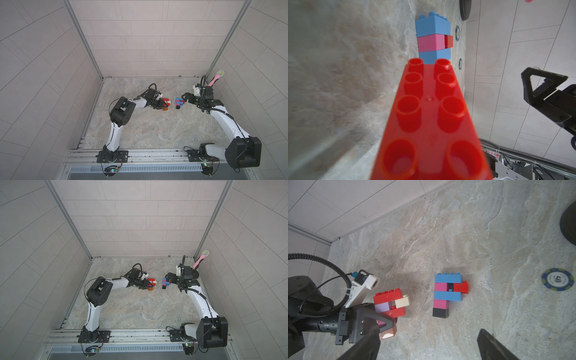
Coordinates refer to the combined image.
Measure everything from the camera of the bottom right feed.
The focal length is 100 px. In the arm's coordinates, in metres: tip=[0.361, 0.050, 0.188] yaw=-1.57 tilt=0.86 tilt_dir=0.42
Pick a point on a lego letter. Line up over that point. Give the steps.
Lego letter: pixel (447, 295)
Going straight down, the gripper lands at: (458, 318)
Gap right in the picture ≈ -0.017 m
Gap up in the picture ≈ 0.050 m
Picture right, in the arm's axes = (cos(yaw), sin(yaw)) = (cos(-1.57), sin(-1.57)) = (0.001, -1.000)
Picture up, in the arm's axes = (-sin(yaw), cos(yaw)) = (1.000, 0.001)
Move = gap right × picture right + gap up × picture up = -0.017 × (0.001, -1.000) + 0.050 × (1.000, 0.001) = (0.050, 0.017) m
Goal = tip + move = (0.361, 0.050) + (0.050, 0.017) = (0.411, 0.067) m
Distance to move = √(0.050² + 0.017²) = 0.053 m
Already lined up (within 0.02 m)? 0.053 ≥ 0.02, so no
